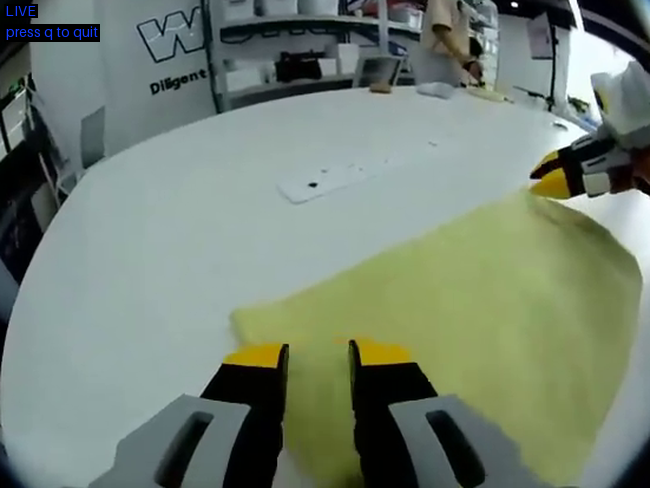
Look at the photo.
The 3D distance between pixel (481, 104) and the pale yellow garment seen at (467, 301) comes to 95.4 centimetres.
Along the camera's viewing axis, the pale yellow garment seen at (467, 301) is 14.0 centimetres out.
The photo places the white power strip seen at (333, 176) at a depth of 28.0 centimetres.
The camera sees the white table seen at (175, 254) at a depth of 19.7 centimetres.
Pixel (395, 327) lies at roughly 13.6 centimetres from the camera.
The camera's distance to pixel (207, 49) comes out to 152.1 centimetres.
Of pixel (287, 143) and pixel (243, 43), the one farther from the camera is pixel (243, 43).
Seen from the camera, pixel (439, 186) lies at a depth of 25.6 centimetres.
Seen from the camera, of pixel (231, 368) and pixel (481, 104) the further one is pixel (481, 104).
